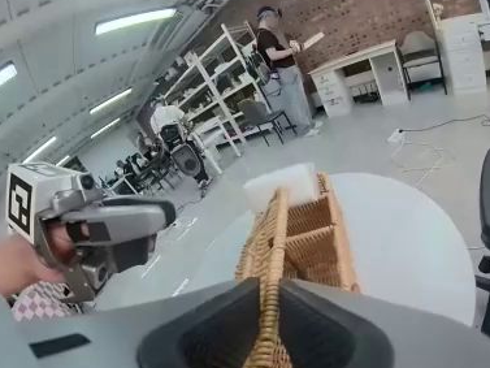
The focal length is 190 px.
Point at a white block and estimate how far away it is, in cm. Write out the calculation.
Location: (286, 181)
Edges: (247, 199), (316, 179)
Size in pixels = √((316 − 247)² + (199 − 179)²) = 72 px
Actual size ≈ 10.4 cm
Depth = focal length × actual size ÷ size in pixels = 190 × 10.4 ÷ 72 = 27.4 cm
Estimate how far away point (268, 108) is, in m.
3.276
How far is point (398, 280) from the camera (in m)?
0.208
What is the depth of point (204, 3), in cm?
258.5
